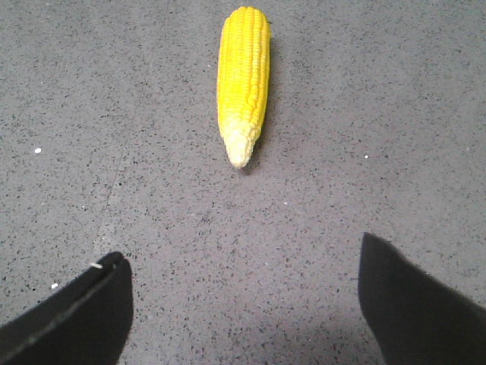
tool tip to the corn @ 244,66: 10.1 in
